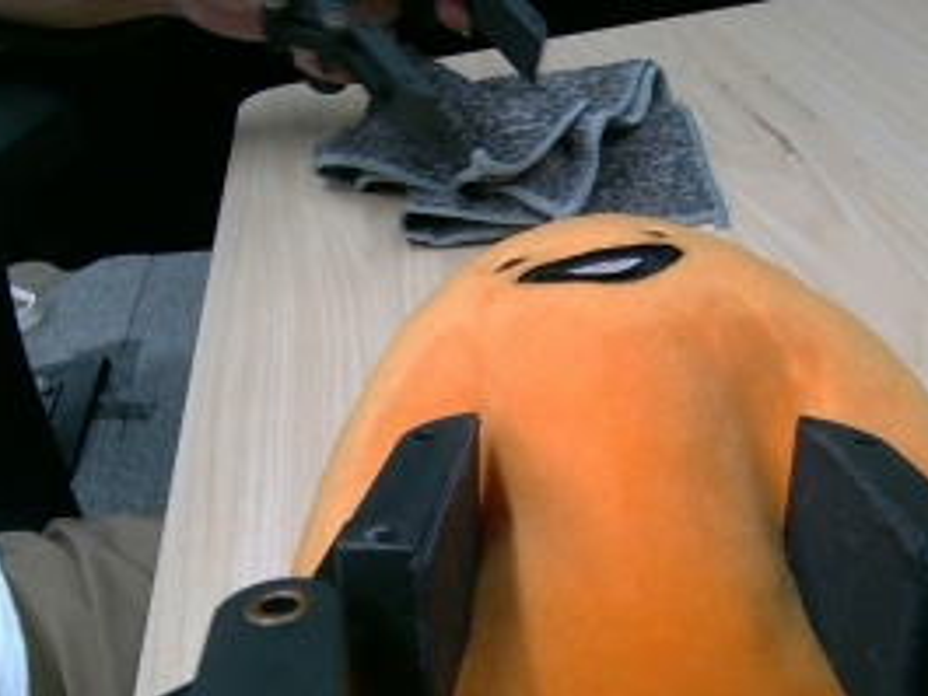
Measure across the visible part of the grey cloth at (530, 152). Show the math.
Physical span: about 17.5 cm
Edge pixels: (316, 156), (701, 149)
Apparent span = sqrt((701 - 316)^2 + (156 - 149)^2) = 385 px
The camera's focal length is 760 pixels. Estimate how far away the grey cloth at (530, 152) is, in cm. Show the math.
Distance from the camera = focal length * physical span / apparent span = 760 * 17.5 / 385 = 34.5 cm
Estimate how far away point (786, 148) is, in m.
0.352
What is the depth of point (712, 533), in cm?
9.5
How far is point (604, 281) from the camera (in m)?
0.134
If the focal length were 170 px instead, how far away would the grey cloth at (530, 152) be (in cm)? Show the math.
Distance from the camera = focal length * physical span / apparent span = 170 * 17.5 / 385 = 7.7 cm
